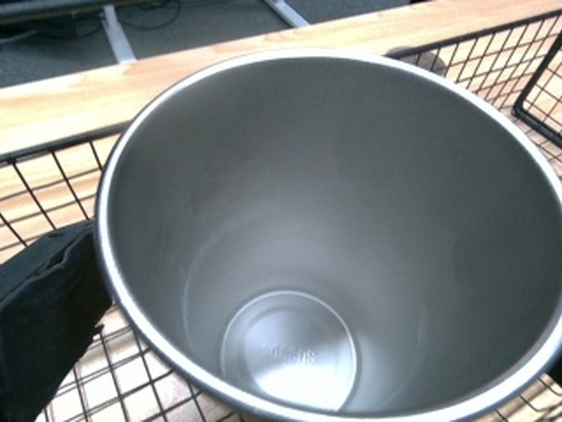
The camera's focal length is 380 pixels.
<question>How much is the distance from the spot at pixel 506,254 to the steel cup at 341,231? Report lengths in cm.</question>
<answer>Approximately 5.8 centimeters.</answer>
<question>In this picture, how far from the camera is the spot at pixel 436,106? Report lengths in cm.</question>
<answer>It's roughly 9.4 centimeters from the lens.</answer>
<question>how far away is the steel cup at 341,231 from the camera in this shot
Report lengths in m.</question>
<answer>0.134 meters or so.</answer>
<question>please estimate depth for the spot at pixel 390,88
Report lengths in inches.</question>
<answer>3.9 inches.</answer>
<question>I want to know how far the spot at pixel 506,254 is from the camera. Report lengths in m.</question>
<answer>That's 0.081 meters.</answer>
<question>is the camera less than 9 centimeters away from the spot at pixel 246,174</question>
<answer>No</answer>
